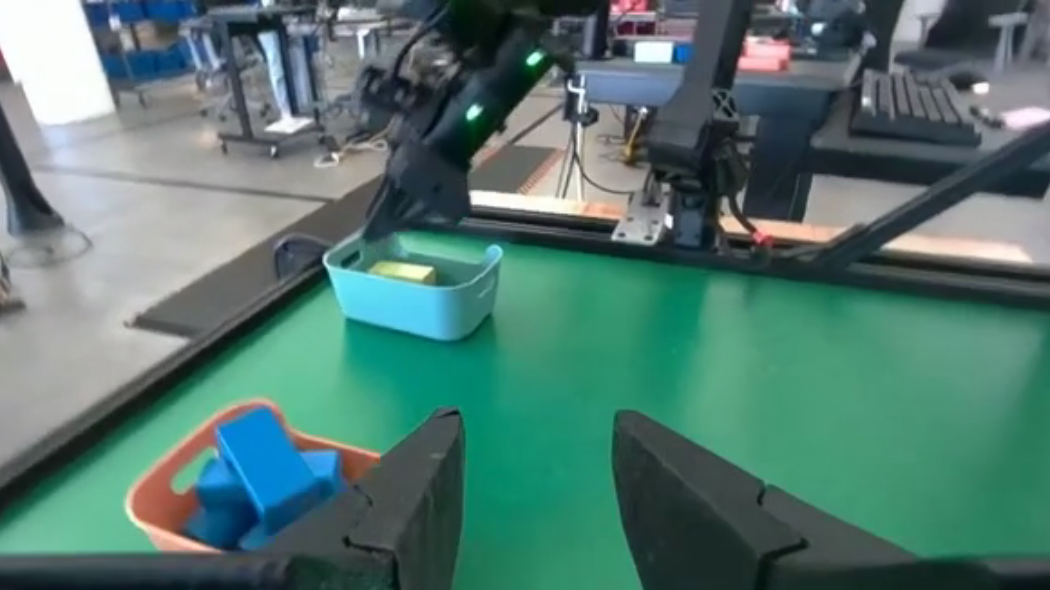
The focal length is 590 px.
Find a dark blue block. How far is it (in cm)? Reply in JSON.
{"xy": [221, 491], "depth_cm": 31.5}
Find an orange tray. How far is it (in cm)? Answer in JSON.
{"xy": [162, 507], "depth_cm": 31.1}
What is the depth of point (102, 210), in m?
3.38
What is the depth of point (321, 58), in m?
4.28
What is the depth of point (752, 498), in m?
0.07
